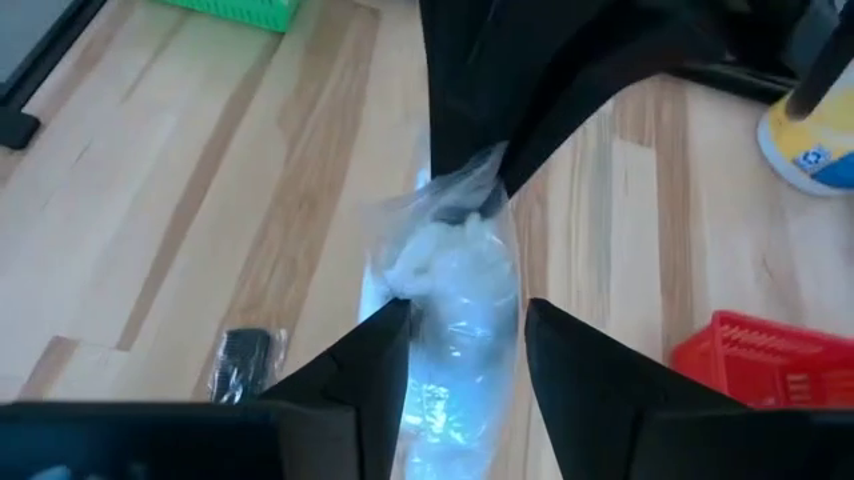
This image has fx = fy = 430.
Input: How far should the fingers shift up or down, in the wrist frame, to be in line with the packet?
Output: Up 0.6 centimetres.
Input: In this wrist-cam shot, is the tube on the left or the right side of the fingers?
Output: Left.
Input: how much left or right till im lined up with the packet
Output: Left 0.4 centimetres.
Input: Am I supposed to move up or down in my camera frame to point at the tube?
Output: Down.
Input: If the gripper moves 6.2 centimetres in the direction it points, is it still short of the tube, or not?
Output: Yes.
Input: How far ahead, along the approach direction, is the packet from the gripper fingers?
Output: Around 0.5 centimetres.
